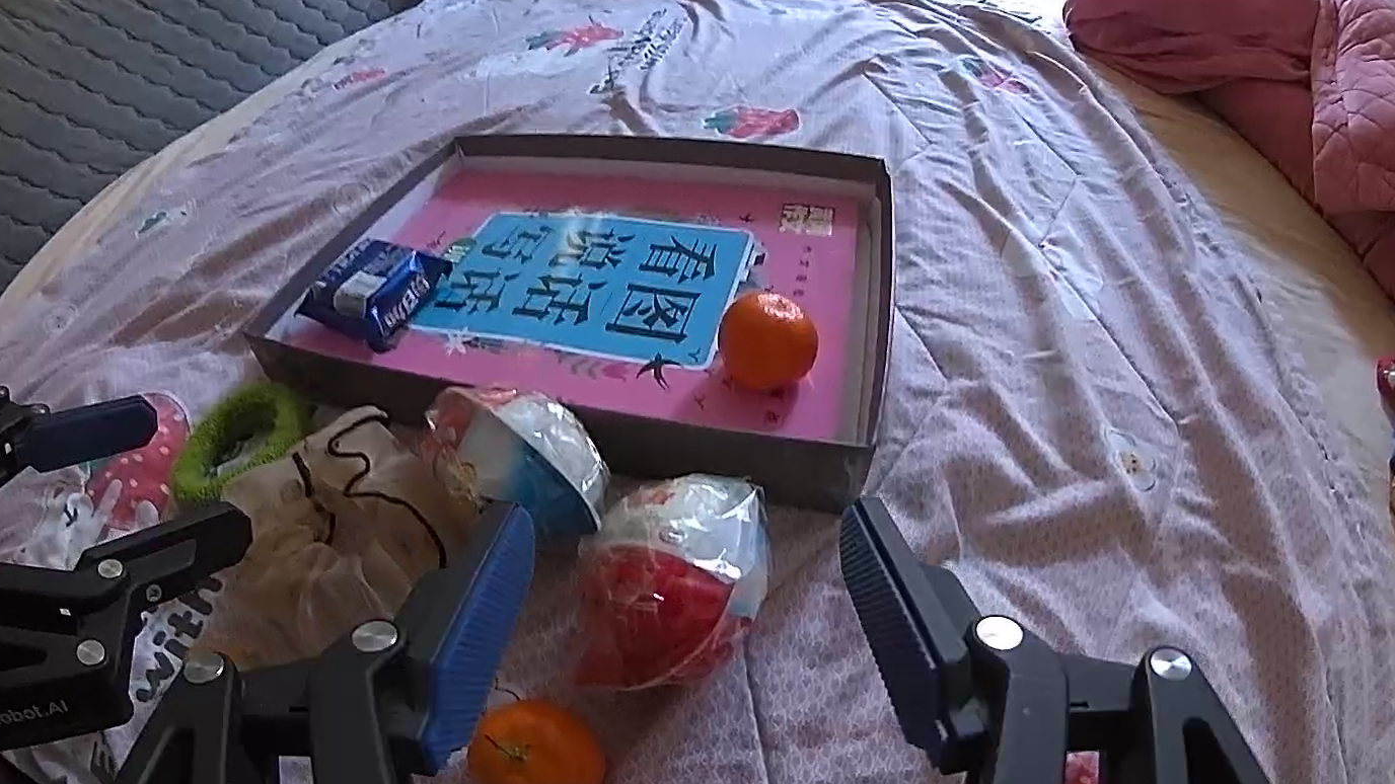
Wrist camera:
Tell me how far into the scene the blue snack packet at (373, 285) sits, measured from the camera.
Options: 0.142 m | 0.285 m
0.285 m
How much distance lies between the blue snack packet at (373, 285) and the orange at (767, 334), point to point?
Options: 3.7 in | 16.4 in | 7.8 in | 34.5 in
7.8 in
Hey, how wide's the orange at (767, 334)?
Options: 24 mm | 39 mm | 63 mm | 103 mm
39 mm
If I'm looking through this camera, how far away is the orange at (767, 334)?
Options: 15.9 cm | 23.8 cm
23.8 cm
